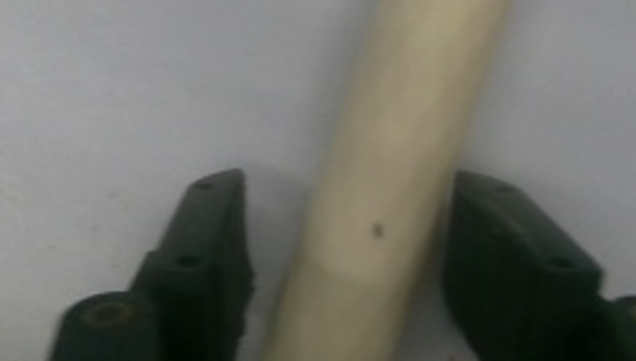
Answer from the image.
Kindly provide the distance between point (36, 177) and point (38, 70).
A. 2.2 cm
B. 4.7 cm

A

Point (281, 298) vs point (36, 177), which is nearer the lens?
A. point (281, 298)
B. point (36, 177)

A

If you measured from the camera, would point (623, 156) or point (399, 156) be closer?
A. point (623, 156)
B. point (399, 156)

B

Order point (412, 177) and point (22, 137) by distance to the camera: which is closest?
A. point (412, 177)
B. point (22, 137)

A

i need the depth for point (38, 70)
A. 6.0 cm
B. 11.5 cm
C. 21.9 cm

B

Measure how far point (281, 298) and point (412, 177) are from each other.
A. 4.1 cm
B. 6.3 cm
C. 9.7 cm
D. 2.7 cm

D

